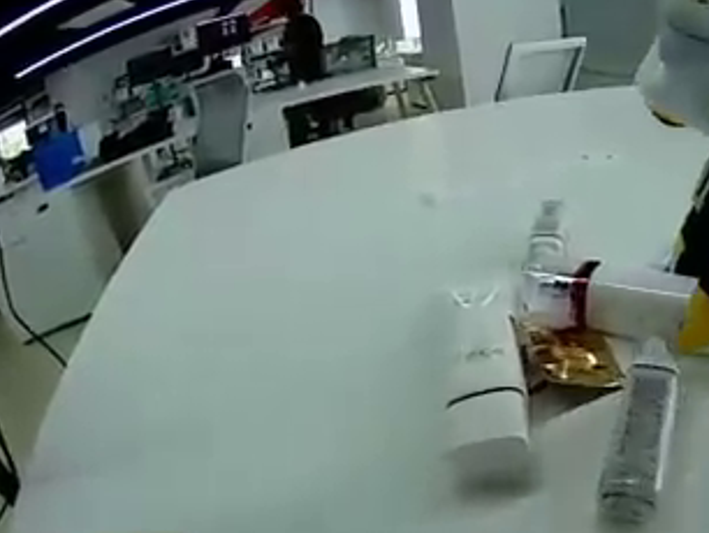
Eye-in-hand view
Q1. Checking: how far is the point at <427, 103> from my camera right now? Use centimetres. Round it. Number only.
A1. 272

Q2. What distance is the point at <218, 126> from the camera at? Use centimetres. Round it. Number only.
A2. 205

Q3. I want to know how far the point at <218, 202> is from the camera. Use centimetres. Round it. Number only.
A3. 84

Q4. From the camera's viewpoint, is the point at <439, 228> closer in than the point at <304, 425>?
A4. no

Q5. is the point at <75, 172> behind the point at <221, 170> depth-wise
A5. yes

